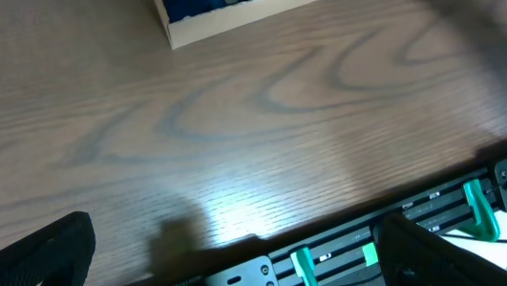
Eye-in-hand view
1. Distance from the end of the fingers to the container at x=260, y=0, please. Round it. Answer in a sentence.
Measured at the fingertips, my distance to the container at x=260, y=0 is 9 inches.
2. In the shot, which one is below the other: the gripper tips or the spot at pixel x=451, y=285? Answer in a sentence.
The spot at pixel x=451, y=285 appears below the gripper tips in the shot.
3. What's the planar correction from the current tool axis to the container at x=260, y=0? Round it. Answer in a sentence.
The alignment correction needed for the container at x=260, y=0 in the gripper frame is 1 inch right and 2 inches up.
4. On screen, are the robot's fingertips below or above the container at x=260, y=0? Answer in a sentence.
In the photo, the robot's fingertips are below the container at x=260, y=0.
